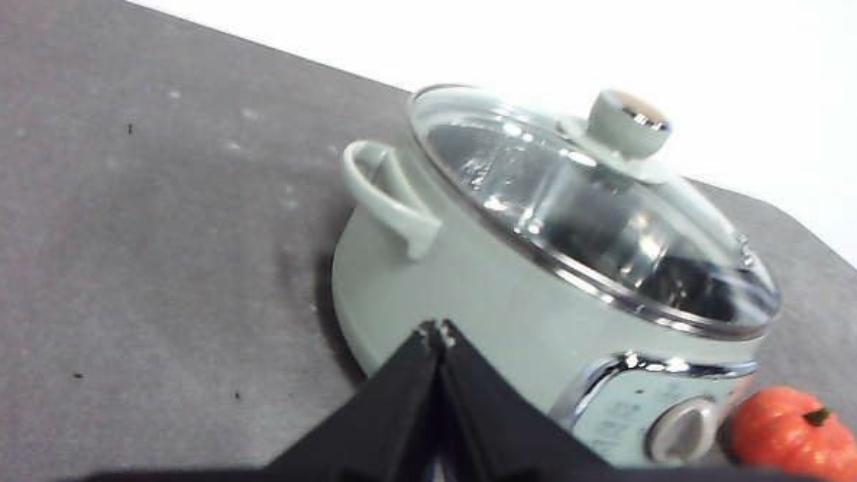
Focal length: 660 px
Should the gripper head right in the camera's view if it wants to get sideways closer to the knob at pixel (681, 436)? yes
If a tool sits on the right side of the pumpkin in the camera's view and pushes it sideways, will the pumpkin move away from the gripper? no
With the least rotation, the arm should get the knob off the edge of the image. Should the camera yaw right or left? left
In standard image coordinates, is the x value of the pumpkin greater than half the image width? yes
